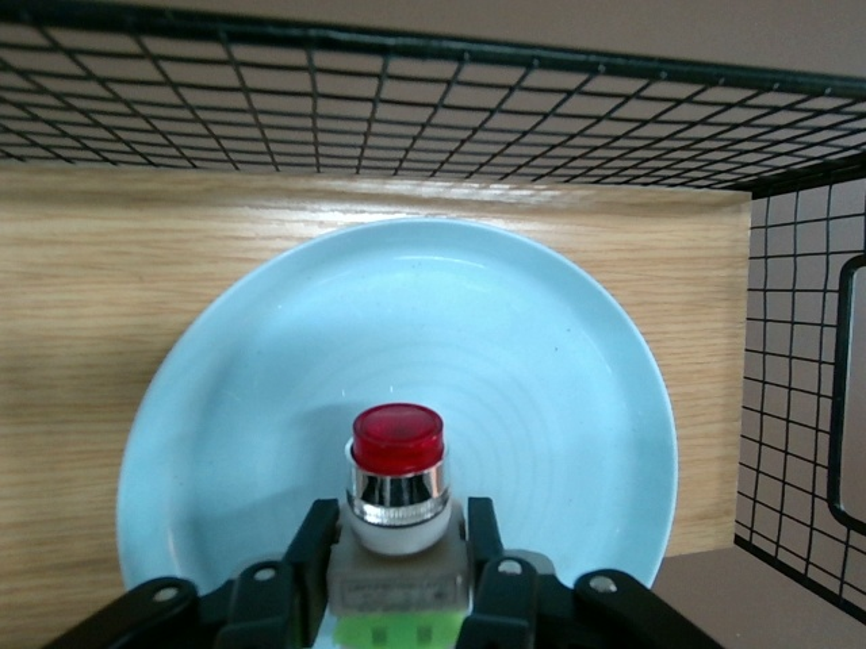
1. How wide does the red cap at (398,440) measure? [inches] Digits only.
0.9
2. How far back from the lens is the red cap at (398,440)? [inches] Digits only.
5.1
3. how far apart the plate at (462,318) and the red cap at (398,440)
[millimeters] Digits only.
61
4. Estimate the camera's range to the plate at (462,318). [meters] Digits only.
0.179
